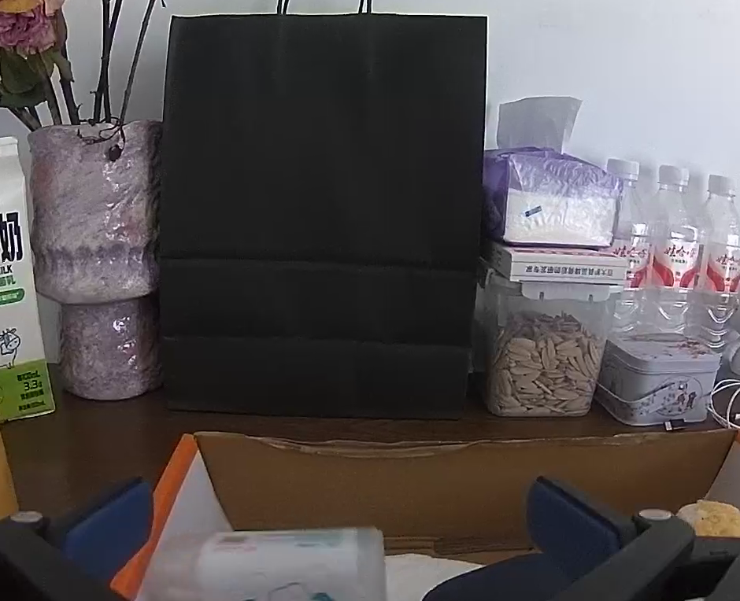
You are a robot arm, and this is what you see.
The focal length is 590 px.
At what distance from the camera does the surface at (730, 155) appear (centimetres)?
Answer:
55
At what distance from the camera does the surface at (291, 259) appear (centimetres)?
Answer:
45
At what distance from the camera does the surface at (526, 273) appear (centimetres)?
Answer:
41
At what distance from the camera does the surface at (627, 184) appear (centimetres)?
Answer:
53
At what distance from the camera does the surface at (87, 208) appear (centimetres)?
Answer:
42
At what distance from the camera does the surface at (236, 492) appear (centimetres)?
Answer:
29
